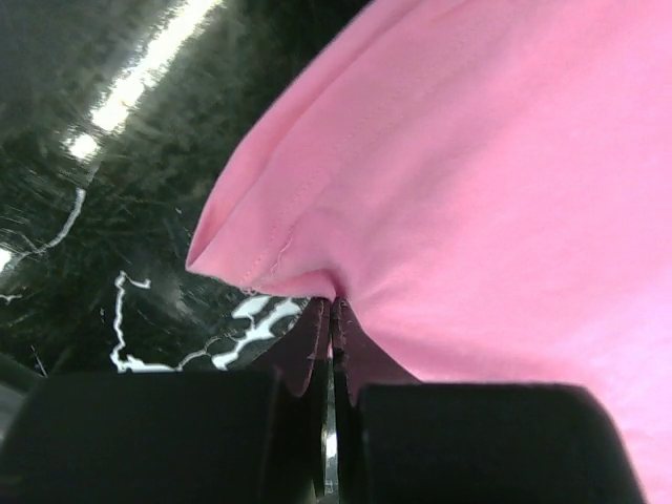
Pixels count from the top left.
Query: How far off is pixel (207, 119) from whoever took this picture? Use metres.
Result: The distance between the lens and pixel (207, 119) is 0.122 metres.
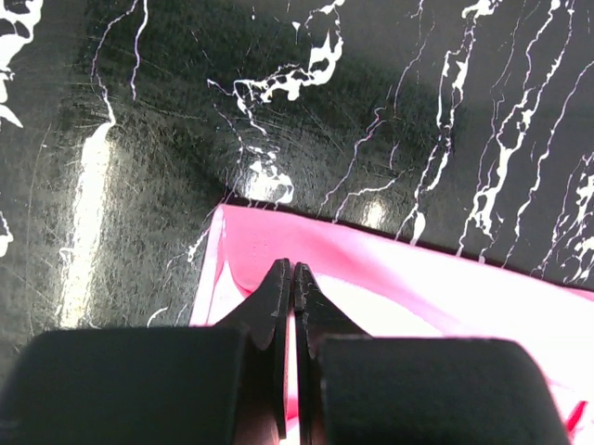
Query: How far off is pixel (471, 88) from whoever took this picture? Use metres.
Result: The distance between the lens and pixel (471, 88) is 0.227 metres.
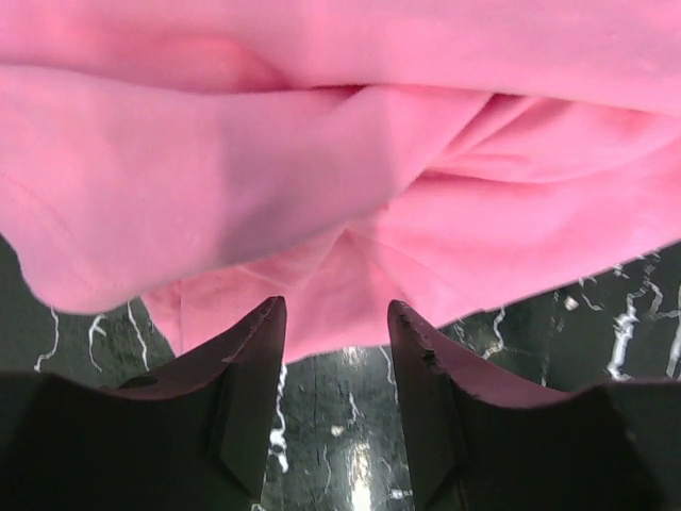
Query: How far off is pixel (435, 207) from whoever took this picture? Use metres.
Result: The distance between the lens and pixel (435, 207) is 0.168 metres.
